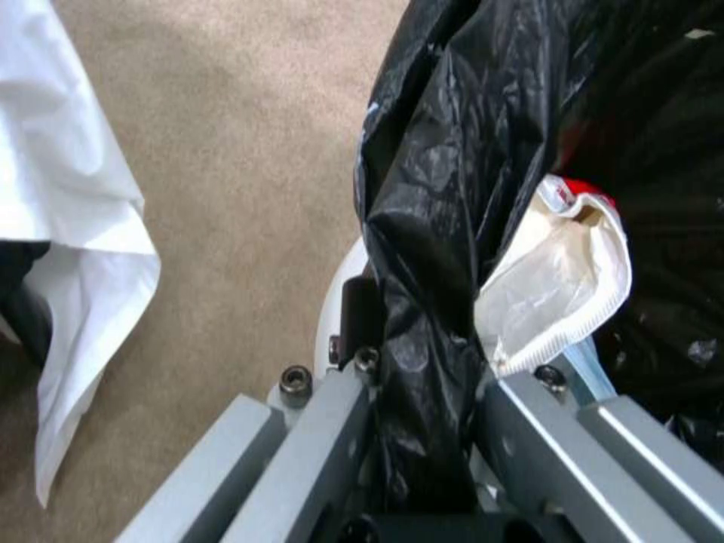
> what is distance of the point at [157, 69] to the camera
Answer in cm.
That's 70.3 cm.
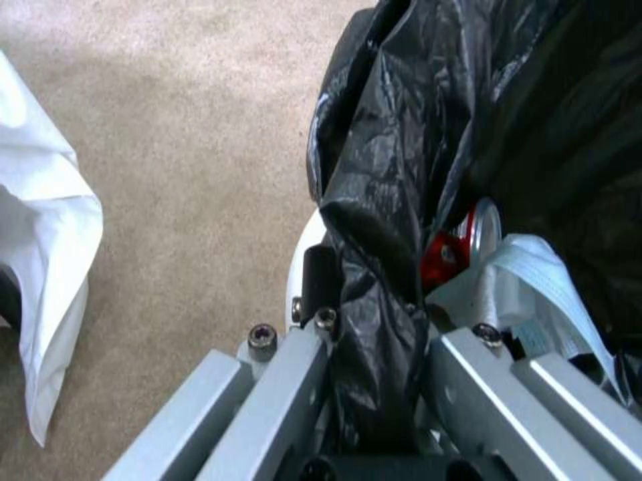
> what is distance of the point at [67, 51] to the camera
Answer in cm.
That's 79.0 cm.
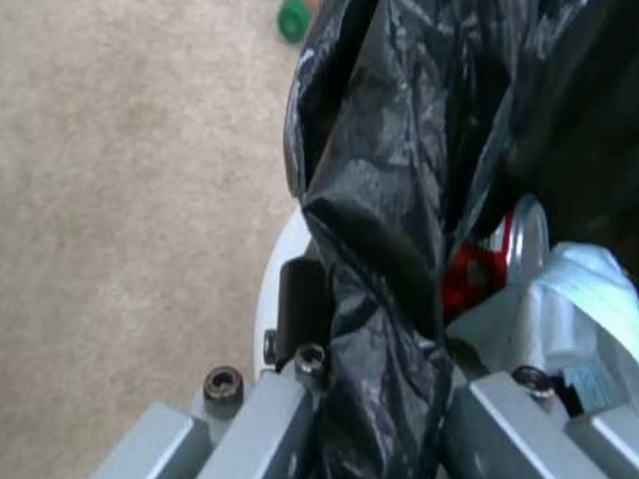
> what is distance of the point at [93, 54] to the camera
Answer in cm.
That's 47.5 cm.
